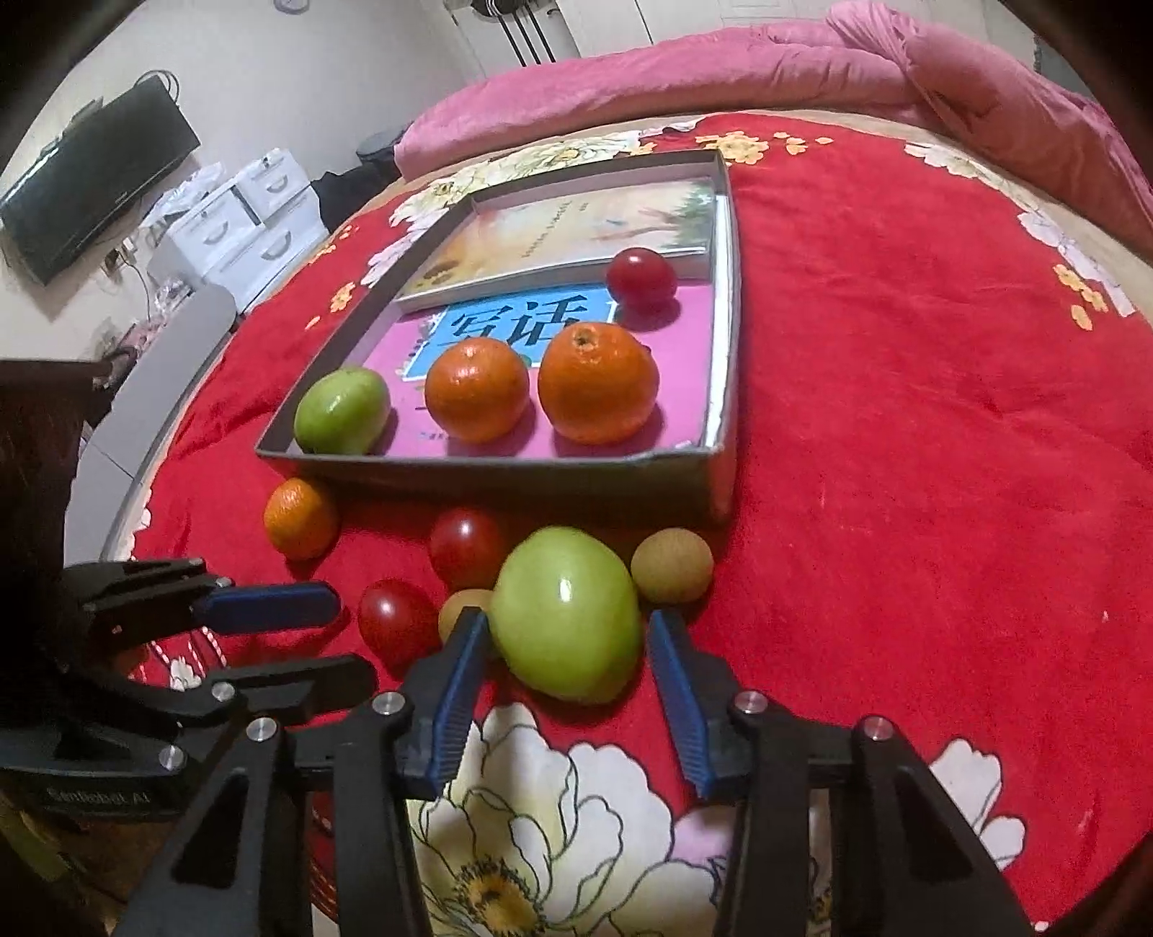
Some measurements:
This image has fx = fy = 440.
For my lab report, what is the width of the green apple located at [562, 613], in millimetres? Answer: ~42 mm.
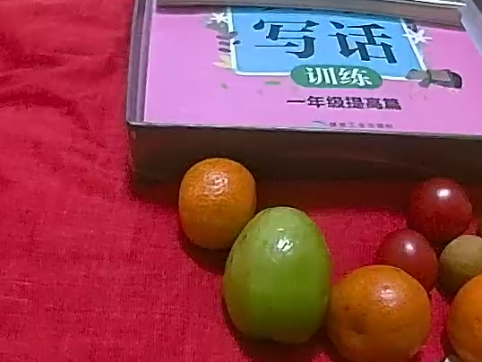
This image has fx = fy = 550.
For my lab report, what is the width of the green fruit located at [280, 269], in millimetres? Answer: ~40 mm.
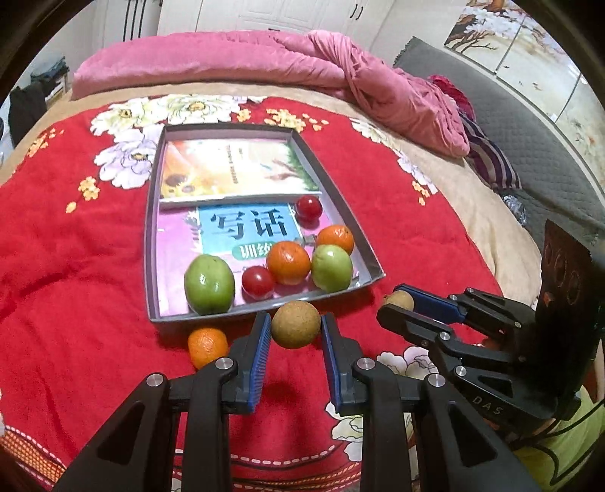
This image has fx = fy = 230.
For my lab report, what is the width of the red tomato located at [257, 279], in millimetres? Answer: ~28 mm.
